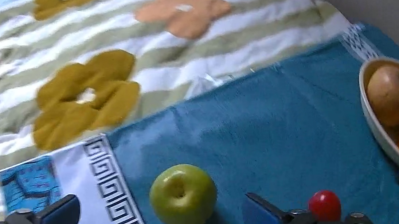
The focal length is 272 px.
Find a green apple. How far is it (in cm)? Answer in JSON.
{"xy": [183, 196], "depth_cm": 19.8}
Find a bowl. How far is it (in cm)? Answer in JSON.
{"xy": [373, 116], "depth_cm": 23.4}
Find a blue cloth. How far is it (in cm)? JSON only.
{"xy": [268, 133], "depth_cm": 27.5}
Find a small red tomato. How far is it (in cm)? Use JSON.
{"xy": [324, 205], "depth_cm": 20.0}
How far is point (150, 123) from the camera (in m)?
0.296
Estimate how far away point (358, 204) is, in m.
0.216
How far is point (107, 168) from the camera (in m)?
0.267
